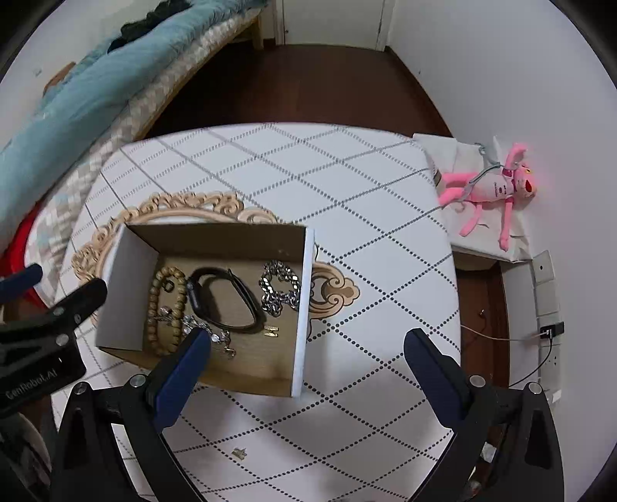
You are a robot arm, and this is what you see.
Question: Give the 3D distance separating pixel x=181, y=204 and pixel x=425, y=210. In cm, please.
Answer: 30.1 centimetres

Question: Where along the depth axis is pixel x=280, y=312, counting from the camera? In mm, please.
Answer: 216 millimetres

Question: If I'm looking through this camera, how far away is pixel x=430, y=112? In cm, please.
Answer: 97.1 centimetres

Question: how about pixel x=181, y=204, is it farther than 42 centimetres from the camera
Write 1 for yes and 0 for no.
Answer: 0

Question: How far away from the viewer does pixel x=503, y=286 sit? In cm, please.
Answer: 58.7 centimetres

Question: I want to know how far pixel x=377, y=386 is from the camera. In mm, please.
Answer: 194 millimetres

